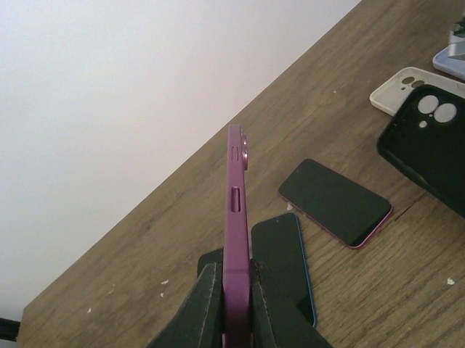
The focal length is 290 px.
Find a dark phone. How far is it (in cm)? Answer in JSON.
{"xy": [351, 212], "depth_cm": 33.9}
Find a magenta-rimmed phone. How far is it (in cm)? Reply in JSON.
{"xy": [236, 257], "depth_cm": 8.4}
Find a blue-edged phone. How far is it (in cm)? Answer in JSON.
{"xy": [453, 67], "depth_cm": 37.8}
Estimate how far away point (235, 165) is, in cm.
12.4
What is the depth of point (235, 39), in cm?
54.5
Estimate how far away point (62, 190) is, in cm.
55.5
